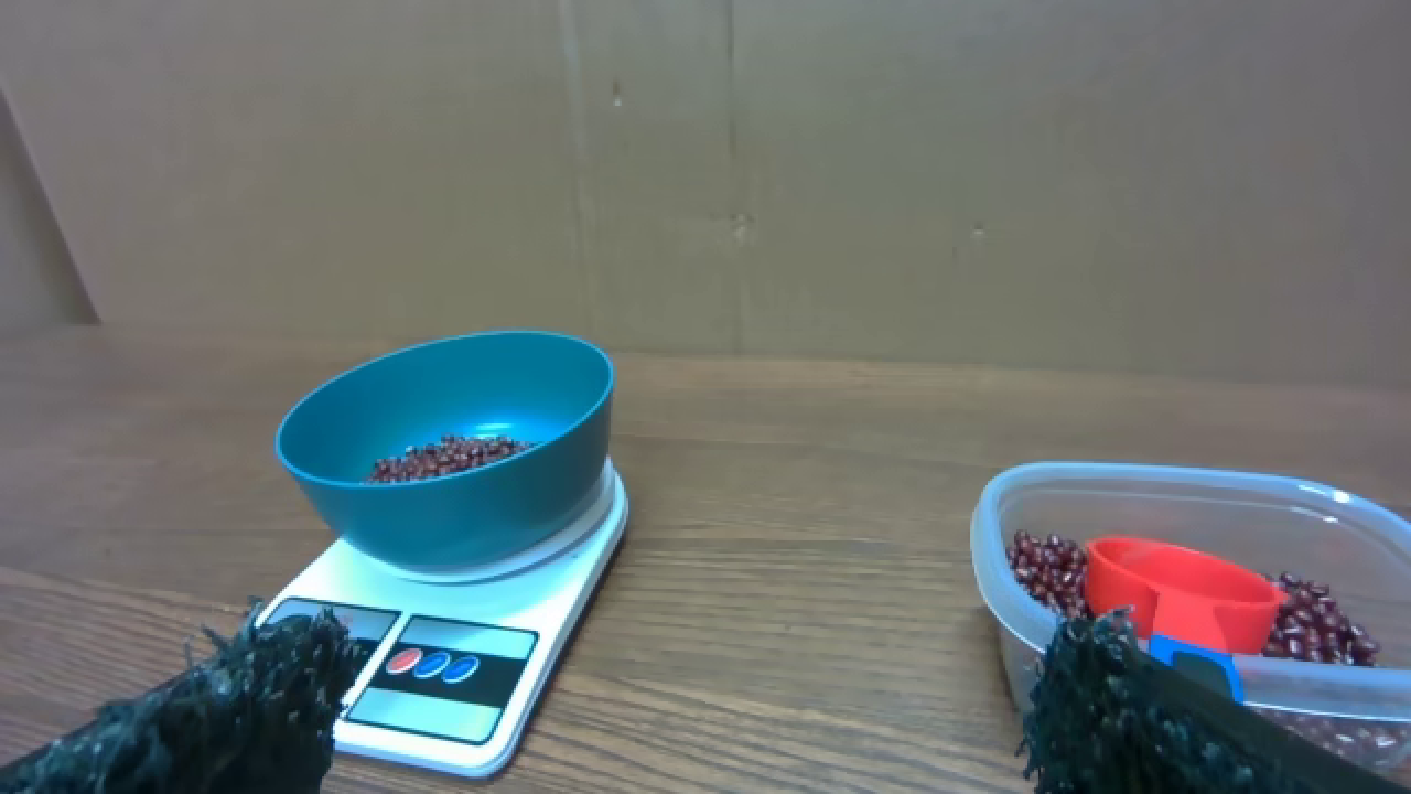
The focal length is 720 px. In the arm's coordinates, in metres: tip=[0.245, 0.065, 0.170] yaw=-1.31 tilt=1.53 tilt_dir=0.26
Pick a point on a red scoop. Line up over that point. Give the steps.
Red scoop: at (1202, 603)
Going straight down, the gripper lands: below the image
Error right in the image: about 0.165 m
Error up in the image: about 0.117 m
Image right, in the arm's axes = (cos(yaw), sin(yaw)) = (cos(-1.31), sin(-1.31)) = (0.258, -0.966)
Image up, in the arm's axes = (-sin(yaw), cos(yaw)) = (0.966, 0.258)
Move = error right * image right + error up * image up = 0.165 * (0.258, -0.966) + 0.117 * (0.966, 0.258) = (0.156, -0.129) m
New position = tip + move = (0.245, 0.065) + (0.156, -0.129) = (0.401, -0.064) m
Distance to move = sqrt(0.156^2 + (-0.129)^2) = 0.202 m
Lined up to begin with (within 0.02 m)? 0.202 >= 0.02, so no
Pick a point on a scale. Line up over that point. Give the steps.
Scale: at (464, 631)
Going straight down, the gripper lands: below the image
Error right in the image: about -0.120 m
Error up in the image: about 0.174 m
Image right, in the arm's axes = (cos(yaw), sin(yaw)) = (cos(-1.31), sin(-1.31)) = (0.258, -0.966)
Image up, in the arm's axes = (-sin(yaw), cos(yaw)) = (0.966, 0.258)
Move = error right * image right + error up * image up = -0.120 * (0.258, -0.966) + 0.174 * (0.966, 0.258) = (0.137, 0.161) m
New position = tip + move = (0.245, 0.065) + (0.137, 0.161) = (0.382, 0.226) m
Distance to move = sqrt(0.137^2 + 0.161^2) = 0.211 m
Lined up to begin with (within 0.02 m)? 0.211 >= 0.02, so no
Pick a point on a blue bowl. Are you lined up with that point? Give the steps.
Blue bowl: at (516, 384)
Going straight down, the gripper lands: below the image
Error right in the image: about -0.124 m
Error up in the image: about 0.330 m
Image right, in the arm's axes = (cos(yaw), sin(yaw)) = (cos(-1.31), sin(-1.31)) = (0.258, -0.966)
Image up, in the arm's axes = (-sin(yaw), cos(yaw)) = (0.966, 0.258)
Move = error right * image right + error up * image up = -0.124 * (0.258, -0.966) + 0.330 * (0.966, 0.258) = (0.287, 0.205) m
New position = tip + move = (0.245, 0.065) + (0.287, 0.205) = (0.532, 0.270) m
Distance to move = sqrt(0.287^2 + 0.205^2) = 0.353 m
Lined up (within 0.02 m)? 0.353 >= 0.02, so no
